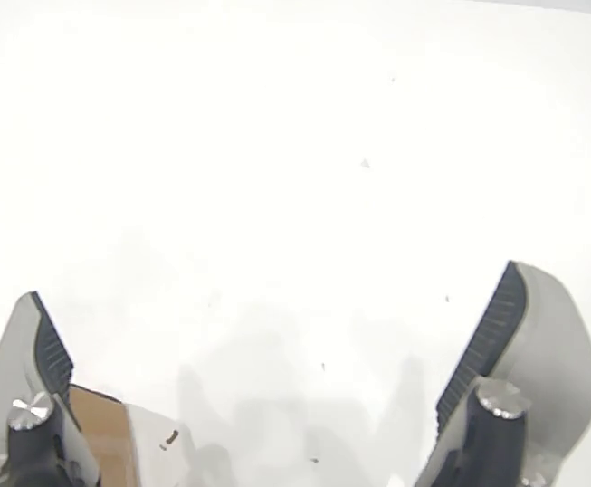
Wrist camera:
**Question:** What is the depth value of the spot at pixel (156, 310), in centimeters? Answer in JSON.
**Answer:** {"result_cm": 26.5}

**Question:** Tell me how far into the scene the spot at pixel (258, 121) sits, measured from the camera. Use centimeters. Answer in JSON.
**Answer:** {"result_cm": 33.5}

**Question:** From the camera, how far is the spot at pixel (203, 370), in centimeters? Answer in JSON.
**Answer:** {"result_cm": 24.3}

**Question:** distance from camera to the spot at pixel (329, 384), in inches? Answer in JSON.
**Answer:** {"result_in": 9.2}

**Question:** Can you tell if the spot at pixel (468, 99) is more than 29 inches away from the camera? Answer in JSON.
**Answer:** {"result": false}

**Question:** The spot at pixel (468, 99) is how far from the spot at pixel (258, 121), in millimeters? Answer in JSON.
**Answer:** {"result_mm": 146}

